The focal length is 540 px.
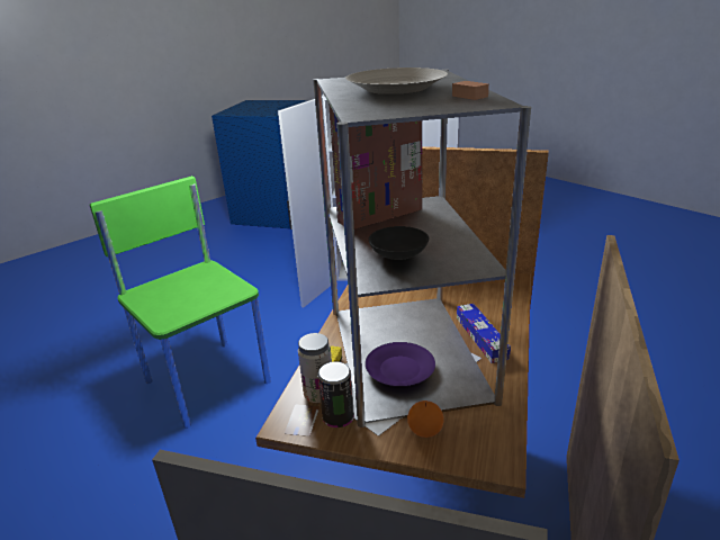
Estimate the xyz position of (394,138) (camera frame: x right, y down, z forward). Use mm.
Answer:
(74, -284, 1174)

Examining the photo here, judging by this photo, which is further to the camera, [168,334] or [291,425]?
[168,334]

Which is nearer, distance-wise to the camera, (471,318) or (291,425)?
(291,425)

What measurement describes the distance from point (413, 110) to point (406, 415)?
60.9 cm

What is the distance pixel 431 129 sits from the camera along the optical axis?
268.7cm

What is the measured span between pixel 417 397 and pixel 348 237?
44.2cm

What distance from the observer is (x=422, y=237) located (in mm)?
1102

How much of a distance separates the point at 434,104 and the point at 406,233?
30.2 centimetres

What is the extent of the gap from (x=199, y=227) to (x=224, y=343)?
2.003 feet

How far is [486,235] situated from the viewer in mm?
1604

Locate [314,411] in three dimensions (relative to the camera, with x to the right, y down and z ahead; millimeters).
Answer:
(-97, 299, 1149)

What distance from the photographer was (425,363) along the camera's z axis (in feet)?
4.078

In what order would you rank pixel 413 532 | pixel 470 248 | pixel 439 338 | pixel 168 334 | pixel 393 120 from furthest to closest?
pixel 168 334 > pixel 439 338 > pixel 470 248 > pixel 393 120 > pixel 413 532

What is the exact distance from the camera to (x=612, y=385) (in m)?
1.262

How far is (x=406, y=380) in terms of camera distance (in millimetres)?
1204

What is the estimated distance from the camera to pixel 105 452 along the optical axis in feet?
6.756

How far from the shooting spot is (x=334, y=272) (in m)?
1.415

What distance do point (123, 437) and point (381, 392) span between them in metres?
1.415

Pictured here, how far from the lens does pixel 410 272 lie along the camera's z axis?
40.29 inches

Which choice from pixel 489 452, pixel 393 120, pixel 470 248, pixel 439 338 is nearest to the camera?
pixel 393 120

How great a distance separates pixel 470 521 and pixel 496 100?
2.119 feet

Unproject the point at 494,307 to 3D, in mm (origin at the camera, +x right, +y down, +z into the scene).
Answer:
(365, 102, 1470)
